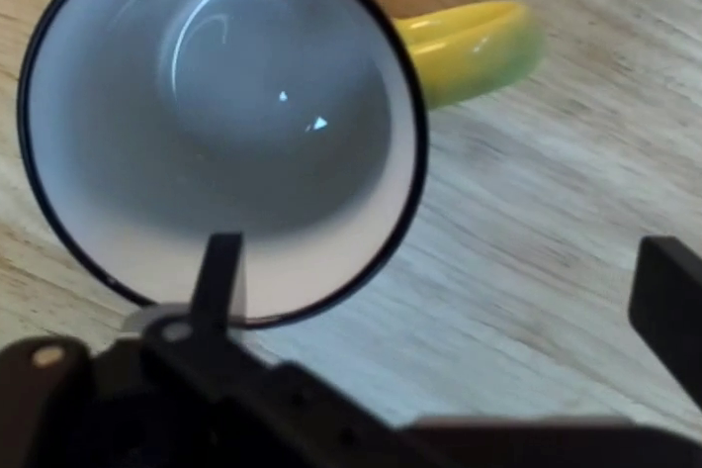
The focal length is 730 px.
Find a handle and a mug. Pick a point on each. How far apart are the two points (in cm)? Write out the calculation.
Handle: at (473, 43), depth ≈ 20.9 cm
Mug: at (230, 89), depth ≈ 24.1 cm
Difference across the image ≈ 7.4 cm
Depth difference = 24.1 - 20.9 = 3.2 cm
Total distance = √(difference across the image² + depth difference²) = √(7.4² + 3.2²) = 8.1 cm
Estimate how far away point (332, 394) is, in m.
0.093
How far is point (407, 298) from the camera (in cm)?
26.8
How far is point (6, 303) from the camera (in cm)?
29.1
